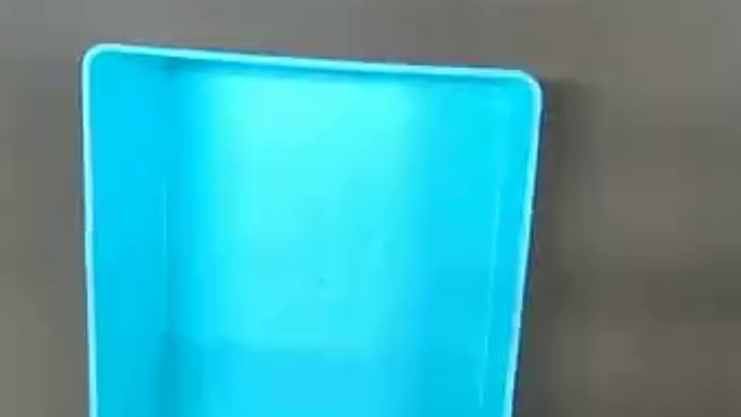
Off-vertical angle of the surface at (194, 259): 89°
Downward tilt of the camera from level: 79°
